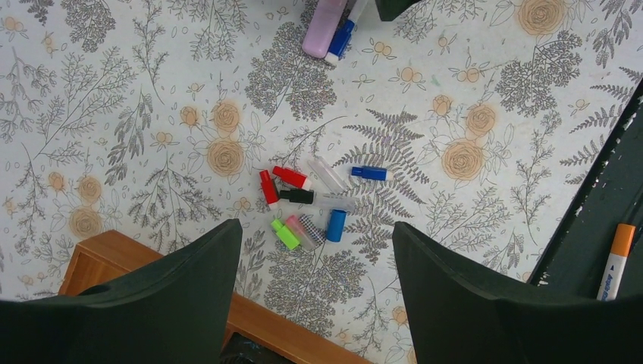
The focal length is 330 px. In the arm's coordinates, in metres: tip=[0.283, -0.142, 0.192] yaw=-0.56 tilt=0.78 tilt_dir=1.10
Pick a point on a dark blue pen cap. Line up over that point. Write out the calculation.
Dark blue pen cap: at (338, 214)
Going straight down, the gripper lands at: (335, 187)
Error right in the picture ~ 0.003 m
Error up in the picture ~ -0.026 m
Picture right, in the arm's axes = (cos(yaw), sin(yaw)) = (cos(-0.56), sin(-0.56)) = (0.847, -0.531)
Picture up, in the arm's axes = (-sin(yaw), cos(yaw)) = (0.531, 0.847)
Move = error right * picture right + error up * picture up = 0.003 * (0.847, -0.531) + (-0.026) * (0.531, 0.847) = (-0.011, -0.024) m
New position = tip + move = (0.283, -0.142) + (-0.011, -0.024) = (0.272, -0.166) m
Length of the move = sqrt((-0.011)**2 + (-0.024)**2) = 0.026 m
Lined up before moving (within 0.02 m)? 0.026 >= 0.02, so no
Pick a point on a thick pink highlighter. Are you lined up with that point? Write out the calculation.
Thick pink highlighter: at (329, 20)
Going straight down, the gripper lands at: (335, 187)
Error right in the picture ~ -0.006 m
Error up in the picture ~ 0.153 m
Picture right, in the arm's axes = (cos(yaw), sin(yaw)) = (cos(-0.56), sin(-0.56)) = (0.847, -0.531)
Picture up, in the arm's axes = (-sin(yaw), cos(yaw)) = (0.531, 0.847)
Move = error right * picture right + error up * picture up = -0.006 * (0.847, -0.531) + 0.153 * (0.531, 0.847) = (0.076, 0.133) m
New position = tip + move = (0.283, -0.142) + (0.076, 0.133) = (0.359, -0.009) m
Length of the move = sqrt(0.076**2 + 0.133**2) = 0.153 m
Lined up (within 0.02 m)? 0.153 >= 0.02, so no
